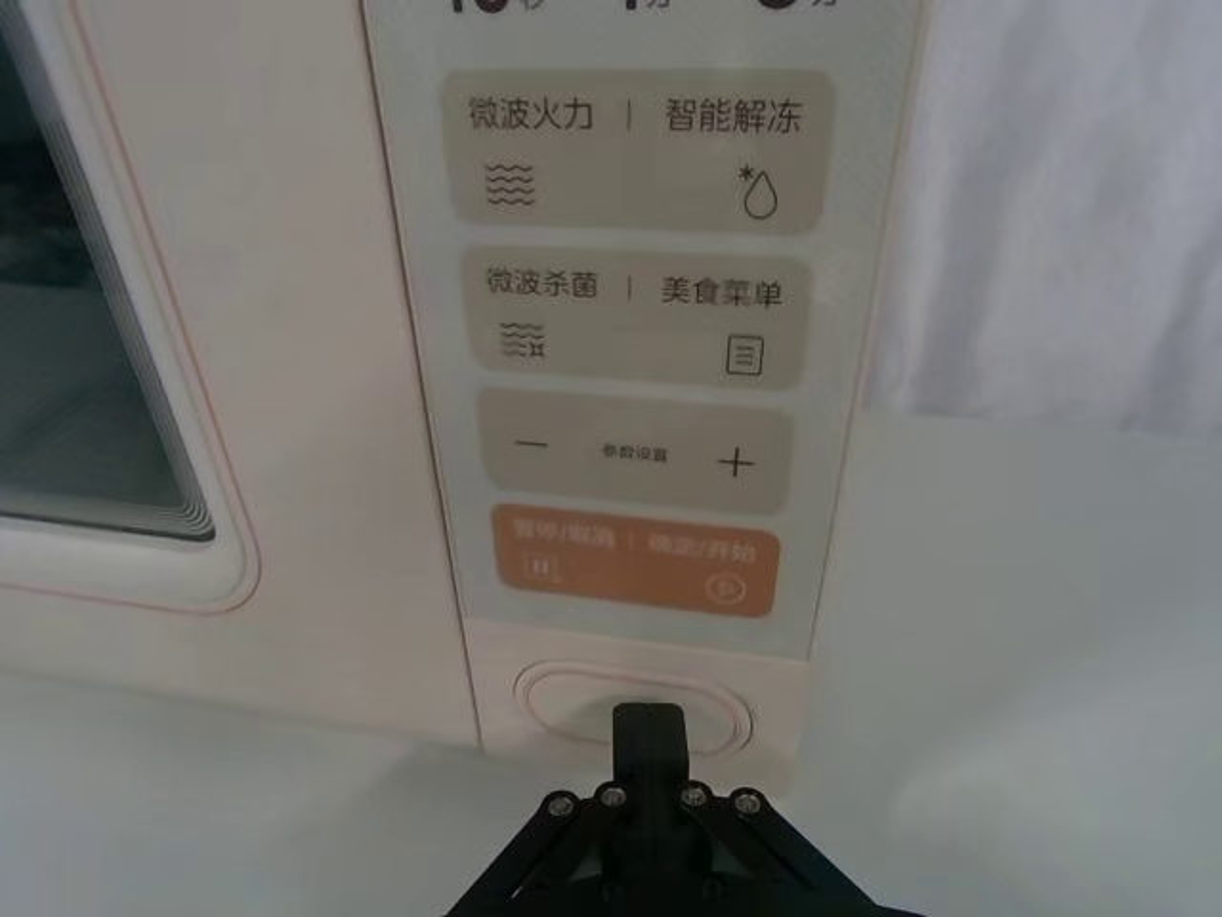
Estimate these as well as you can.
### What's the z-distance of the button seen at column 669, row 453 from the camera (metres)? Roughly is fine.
0.14 m

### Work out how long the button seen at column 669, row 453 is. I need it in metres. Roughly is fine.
0.06 m

